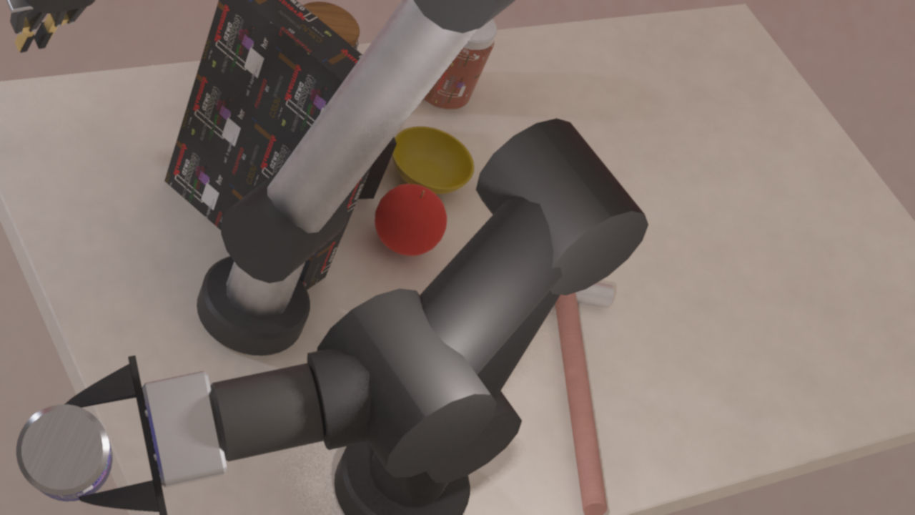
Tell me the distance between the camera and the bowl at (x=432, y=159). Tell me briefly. About 2.13 metres.
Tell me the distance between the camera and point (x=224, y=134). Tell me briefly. About 1.88 metres.
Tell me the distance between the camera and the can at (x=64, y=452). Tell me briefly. About 1.31 metres.
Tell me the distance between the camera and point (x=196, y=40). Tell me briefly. About 3.52 metres.
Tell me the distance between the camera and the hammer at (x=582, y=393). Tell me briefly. About 1.93 metres.
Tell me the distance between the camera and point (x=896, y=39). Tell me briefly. About 4.32 metres.
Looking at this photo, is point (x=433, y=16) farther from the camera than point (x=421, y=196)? Nope
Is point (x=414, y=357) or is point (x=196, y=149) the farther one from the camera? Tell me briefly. Point (x=196, y=149) lies farther out.
